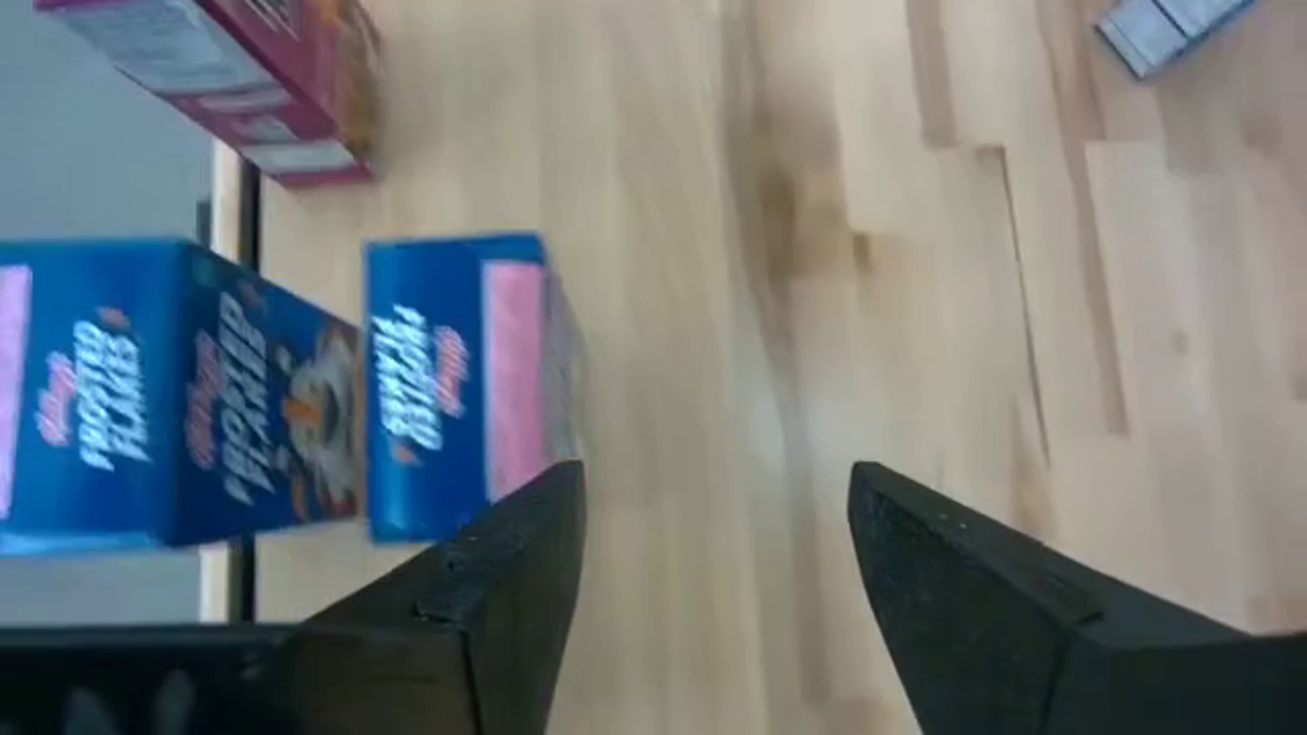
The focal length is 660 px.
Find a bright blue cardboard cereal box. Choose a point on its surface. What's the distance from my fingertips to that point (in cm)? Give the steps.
Where the fingertips would meet: at (720, 489), depth ~ 11.0 cm
Bright blue cardboard cereal box: at (178, 395), depth ~ 14.9 cm
Ahead = object depth - fingertip depth = 14.9 - 11.0 = 3.9 cm
Right of the fingertips ~ -12.0 cm
Down from the fingertips ~ -1.4 cm
Straight-line distance = sqrt(ahead**2 + right**2 + down**2) = sqrt(3.9**2 + (-12.0)**2 + (-1.4)**2) = 12.7 cm
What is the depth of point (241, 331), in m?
0.17
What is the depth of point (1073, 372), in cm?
32.8
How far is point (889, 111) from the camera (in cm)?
34.3
